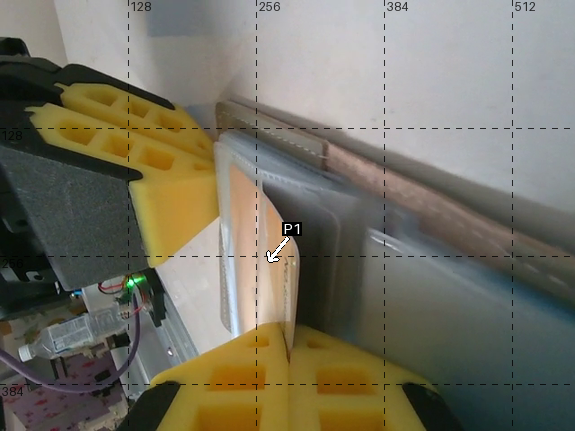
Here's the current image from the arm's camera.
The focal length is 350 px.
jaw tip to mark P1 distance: 22 millimeters.
